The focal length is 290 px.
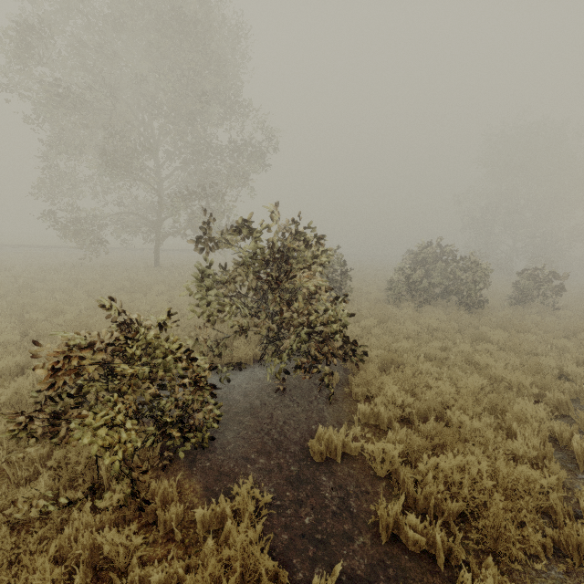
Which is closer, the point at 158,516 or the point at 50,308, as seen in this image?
the point at 158,516

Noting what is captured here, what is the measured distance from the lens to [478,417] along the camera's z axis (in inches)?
218

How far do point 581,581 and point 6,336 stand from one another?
423 inches

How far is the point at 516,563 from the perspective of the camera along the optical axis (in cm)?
284

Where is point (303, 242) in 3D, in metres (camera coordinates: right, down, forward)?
(0.23, -0.99, 5.79)

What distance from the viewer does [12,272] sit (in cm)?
1470

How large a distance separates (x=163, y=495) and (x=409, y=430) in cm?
380

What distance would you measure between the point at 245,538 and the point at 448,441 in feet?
10.1

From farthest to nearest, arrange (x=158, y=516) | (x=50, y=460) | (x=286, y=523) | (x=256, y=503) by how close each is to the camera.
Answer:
(x=50, y=460) → (x=256, y=503) → (x=286, y=523) → (x=158, y=516)

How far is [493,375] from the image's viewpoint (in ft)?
22.4

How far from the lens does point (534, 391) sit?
6105mm

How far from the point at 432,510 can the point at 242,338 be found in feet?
18.5

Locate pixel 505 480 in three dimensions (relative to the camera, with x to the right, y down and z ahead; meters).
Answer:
(2.64, 2.33, 3.61)

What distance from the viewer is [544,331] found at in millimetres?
11328

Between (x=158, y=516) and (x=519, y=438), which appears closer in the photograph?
(x=158, y=516)

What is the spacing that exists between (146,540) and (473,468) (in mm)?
3886

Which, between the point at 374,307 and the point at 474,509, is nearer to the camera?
the point at 474,509

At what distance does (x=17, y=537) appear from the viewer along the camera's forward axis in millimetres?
2770

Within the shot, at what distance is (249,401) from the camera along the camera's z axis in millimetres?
5855

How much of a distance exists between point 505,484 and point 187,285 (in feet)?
18.7

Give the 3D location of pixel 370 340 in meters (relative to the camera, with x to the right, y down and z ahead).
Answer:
(2.21, 1.38, 8.27)

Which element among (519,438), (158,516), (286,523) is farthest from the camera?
(519,438)

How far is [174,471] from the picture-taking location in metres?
4.02
